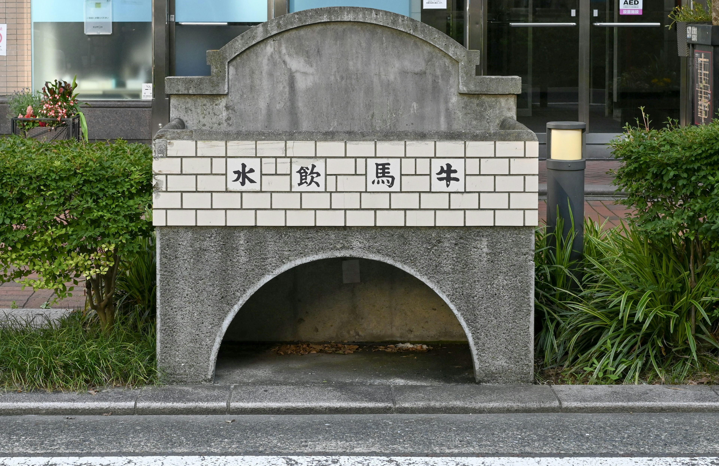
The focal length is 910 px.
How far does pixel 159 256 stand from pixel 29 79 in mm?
8650

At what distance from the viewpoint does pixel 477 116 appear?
5.80m

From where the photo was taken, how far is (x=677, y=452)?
4289 mm

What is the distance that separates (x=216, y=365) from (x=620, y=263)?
101 inches

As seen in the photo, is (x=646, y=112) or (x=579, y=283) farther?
(x=646, y=112)

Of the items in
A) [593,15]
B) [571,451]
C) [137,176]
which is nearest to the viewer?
[571,451]

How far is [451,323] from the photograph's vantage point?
609cm

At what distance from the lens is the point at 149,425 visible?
464cm

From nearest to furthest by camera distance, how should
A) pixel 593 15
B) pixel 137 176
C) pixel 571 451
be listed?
pixel 571 451, pixel 137 176, pixel 593 15

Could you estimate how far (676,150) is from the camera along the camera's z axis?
16.8 ft

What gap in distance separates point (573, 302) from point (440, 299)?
0.91 meters

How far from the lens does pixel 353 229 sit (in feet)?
16.4

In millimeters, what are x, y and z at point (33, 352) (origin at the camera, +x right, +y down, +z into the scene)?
(-1832, 672, 5117)

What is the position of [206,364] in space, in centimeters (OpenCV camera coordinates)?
(-86, 74, 511)

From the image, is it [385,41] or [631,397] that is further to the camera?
[385,41]

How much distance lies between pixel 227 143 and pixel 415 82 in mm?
1530

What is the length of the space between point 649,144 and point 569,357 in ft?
4.34

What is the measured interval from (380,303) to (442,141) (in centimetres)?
151

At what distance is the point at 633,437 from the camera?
4.48m

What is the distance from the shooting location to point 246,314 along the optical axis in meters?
6.11

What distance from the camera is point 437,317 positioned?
608 cm

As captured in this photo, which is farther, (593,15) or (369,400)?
(593,15)

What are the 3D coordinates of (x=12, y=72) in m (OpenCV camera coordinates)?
(-4.77, -2.21, 12.55)
